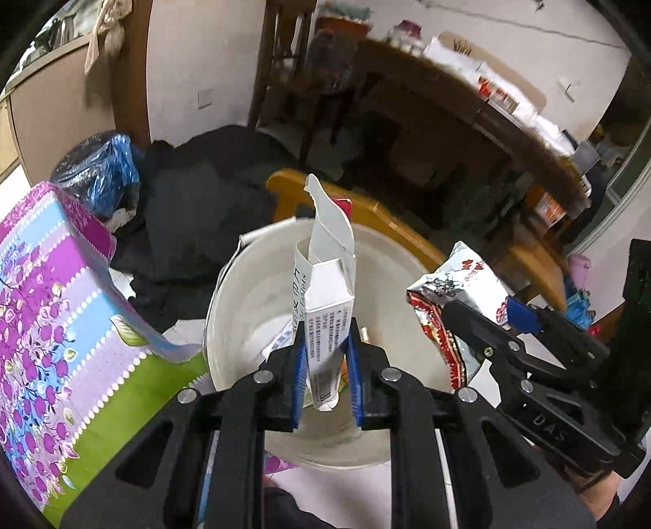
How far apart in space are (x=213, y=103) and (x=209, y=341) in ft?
4.13

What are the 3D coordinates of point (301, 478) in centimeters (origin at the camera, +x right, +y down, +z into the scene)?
(-7.3, 59.0, 51.7)

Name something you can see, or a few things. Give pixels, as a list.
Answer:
- purple flowered table (61, 326)

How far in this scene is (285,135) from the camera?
54.38 inches

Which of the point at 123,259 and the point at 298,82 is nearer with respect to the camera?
the point at 123,259

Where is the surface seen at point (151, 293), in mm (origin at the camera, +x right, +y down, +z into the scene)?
(-547, 74, 634)

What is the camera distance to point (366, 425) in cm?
6.6

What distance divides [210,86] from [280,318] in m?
1.16

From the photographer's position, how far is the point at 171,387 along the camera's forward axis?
0.16 meters

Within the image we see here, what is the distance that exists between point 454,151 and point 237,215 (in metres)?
0.67

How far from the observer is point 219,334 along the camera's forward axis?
0.610ft

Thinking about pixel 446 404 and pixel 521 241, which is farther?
pixel 521 241

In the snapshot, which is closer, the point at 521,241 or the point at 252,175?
the point at 521,241

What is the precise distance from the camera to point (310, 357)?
4.34 inches

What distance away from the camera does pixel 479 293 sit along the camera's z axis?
0.13 meters

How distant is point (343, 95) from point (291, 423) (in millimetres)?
1555

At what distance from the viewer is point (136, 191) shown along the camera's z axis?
0.72m

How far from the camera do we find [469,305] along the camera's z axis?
13.7 cm
